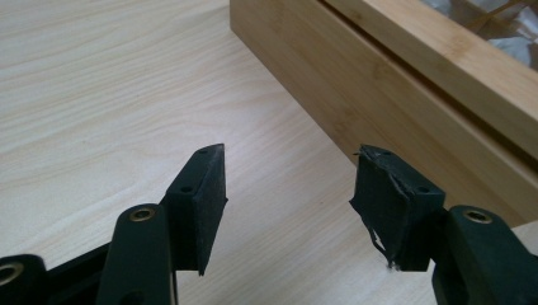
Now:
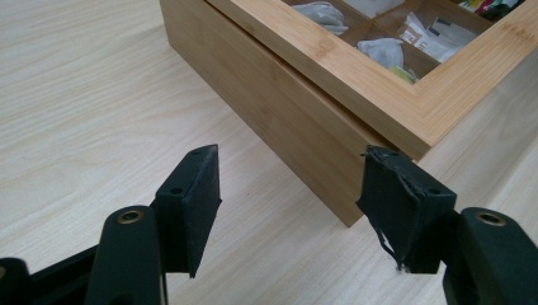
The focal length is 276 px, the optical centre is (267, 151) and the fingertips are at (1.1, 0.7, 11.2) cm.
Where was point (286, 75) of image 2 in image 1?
[395, 75]
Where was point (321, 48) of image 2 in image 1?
[456, 46]
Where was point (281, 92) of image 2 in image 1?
[381, 93]
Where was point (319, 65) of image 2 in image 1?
[458, 67]
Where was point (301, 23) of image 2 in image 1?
[424, 13]
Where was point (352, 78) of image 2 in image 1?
[502, 85]
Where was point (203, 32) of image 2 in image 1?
[283, 18]
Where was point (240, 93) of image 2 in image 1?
[318, 89]
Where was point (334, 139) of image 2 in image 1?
[447, 153]
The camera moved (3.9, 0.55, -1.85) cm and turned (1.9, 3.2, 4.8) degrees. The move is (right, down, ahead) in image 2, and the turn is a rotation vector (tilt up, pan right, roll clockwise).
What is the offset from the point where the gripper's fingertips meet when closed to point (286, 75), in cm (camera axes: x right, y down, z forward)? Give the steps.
Same point in image 1: (395, 75)
Lens distortion: small
Corrected for the turn = (395, 75) rotated by (-1.9, -3.2, -4.8) degrees = (370, 77)
Disparity in x = 370 - 286 = 84 px
Pixels from centre = 370 - 267 = 103 px
Depth = (focal length * move right - pixels from centre * move ahead) / disparity = (276 * 3.9 - 103 * (-1.85)) / 84 = (1076.4 - (-190.55)) / 84 = 1266.95 / 84 = 15.1 cm
Right of the camera = (x - centre x) * depth / focal length = (286 - 267) * 15.1 / 276 = 1.0 cm
Down from the camera = (y - centre y) * depth / focal length = (75 - 151) * 15.1 / 276 = -4.2 cm
Offset = (right, down, depth) - fingertips = (1.0, -4.2, 15.1) - (1.1, 0.7, 11.2) = (-0.1, -4.9, 3.9) cm
Between the fingers? no
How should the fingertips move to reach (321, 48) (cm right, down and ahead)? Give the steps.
Same point in image 1: (456, 46)
Lens distortion: small
Corrected for the turn = (456, 46) rotated by (-1.9, -3.2, -4.8) degrees = (424, 46)
Disparity in x = 424 - 321 = 103 px
Pixels from centre = 424 - 267 = 157 px
Depth = (focal length * move right - pixels from centre * move ahead) / disparity = (276 * 3.9 - 157 * (-1.85)) / 103 = (1076.4 - (-290.45)) / 103 = 1366.85 / 103 = 13.3 cm
Right of the camera = (x - centre x) * depth / focal length = (321 - 267) * 13.3 / 276 = 2.6 cm
Down from the camera = (y - centre y) * depth / focal length = (48 - 151) * 13.3 / 276 = -5.0 cm
Offset = (right, down, depth) - fingertips = (2.6, -5.0, 13.3) - (1.1, 0.7, 11.2) = (1.5, -5.7, 2.1) cm
Between the fingers? no
